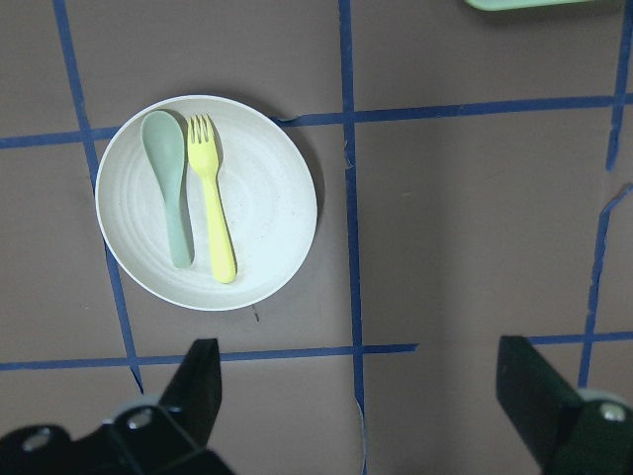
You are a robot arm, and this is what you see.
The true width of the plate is 8 inches.
